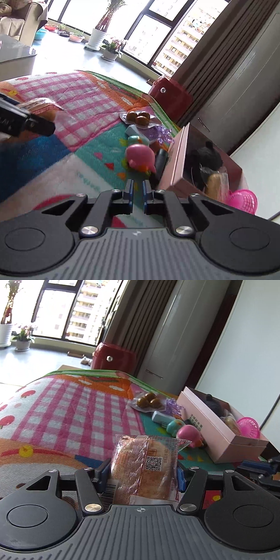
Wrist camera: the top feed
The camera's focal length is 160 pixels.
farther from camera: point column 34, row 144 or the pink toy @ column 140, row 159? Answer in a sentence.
The pink toy @ column 140, row 159 lies farther out.
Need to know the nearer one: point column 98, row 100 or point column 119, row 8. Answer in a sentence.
That's point column 98, row 100.
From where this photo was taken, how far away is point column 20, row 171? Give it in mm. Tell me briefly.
Roughly 150 millimetres.
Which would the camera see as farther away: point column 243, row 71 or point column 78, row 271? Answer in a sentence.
That's point column 243, row 71.
